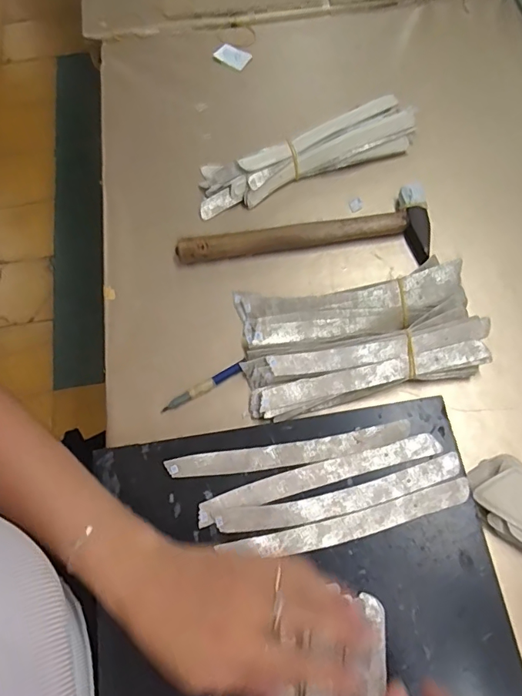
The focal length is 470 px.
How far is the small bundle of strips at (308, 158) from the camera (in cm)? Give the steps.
Edge pixels: (203, 194), (415, 116)
Actual span ≈ 24.4 cm
Span in pixels = √((415 - 203)² + (194 - 116)²) = 226 px
Depth = focal length × actual span / span in pixels = 470 × 24.4 / 226 = 50.7 cm
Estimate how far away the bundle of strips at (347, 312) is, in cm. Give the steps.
Edge pixels: (242, 324), (460, 284)
Actual span ≈ 21.0 cm
Span in pixels = √((460 - 242)² + (324 - 284)²) = 222 px
Depth = focal length × actual span / span in pixels = 470 × 21.0 / 222 = 44.5 cm
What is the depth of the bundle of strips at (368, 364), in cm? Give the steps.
Edge pixels: (249, 405), (489, 326)
Actual span ≈ 22.9 cm
Span in pixels = √((489 - 249)² + (405 - 326)²) = 253 px
Depth = focal length × actual span / span in pixels = 470 × 22.9 / 253 = 42.5 cm
